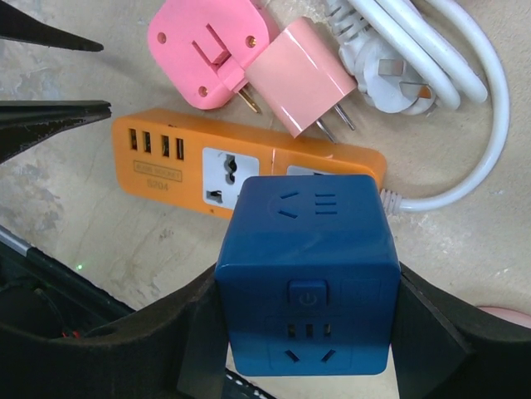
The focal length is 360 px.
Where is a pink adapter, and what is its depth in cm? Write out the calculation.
Position in the image: (297, 75)
Opposite edges: (275, 114), (340, 61)
Size in the image = sqrt((340 - 275)**2 + (114 - 61)**2) = 84 px
True size ~ 4.1 cm
Depth = focal length * true size / size in the image = 360 * 4.1 / 84 = 17.6 cm
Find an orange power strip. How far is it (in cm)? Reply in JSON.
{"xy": [187, 155], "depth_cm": 20.1}
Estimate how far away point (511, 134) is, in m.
0.180
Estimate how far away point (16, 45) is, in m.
0.244
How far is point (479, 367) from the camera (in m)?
0.061
